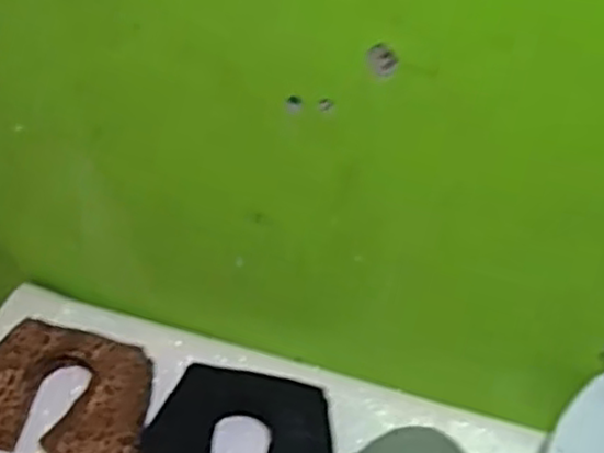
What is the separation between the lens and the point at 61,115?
0.680m

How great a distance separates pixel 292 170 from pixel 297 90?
7.2 cm

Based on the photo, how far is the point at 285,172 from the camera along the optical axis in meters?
0.630

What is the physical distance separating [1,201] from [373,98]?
1.327ft

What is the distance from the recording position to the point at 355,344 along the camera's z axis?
2.505 feet

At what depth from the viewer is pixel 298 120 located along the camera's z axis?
1.946 feet

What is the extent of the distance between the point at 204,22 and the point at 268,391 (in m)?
0.329

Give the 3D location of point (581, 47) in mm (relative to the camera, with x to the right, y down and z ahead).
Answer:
(179, -115, 530)

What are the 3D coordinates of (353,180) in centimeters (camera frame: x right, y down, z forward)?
(3.8, -3.5, 61.7)

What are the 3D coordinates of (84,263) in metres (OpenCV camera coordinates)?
(-0.220, 0.037, 0.799)

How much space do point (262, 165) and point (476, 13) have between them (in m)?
0.202

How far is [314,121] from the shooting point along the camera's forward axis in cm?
59.0

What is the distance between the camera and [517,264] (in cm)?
68.4

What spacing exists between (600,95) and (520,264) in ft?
0.579

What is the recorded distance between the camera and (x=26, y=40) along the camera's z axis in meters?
0.632

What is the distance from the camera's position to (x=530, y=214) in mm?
650

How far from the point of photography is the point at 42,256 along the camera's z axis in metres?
0.810
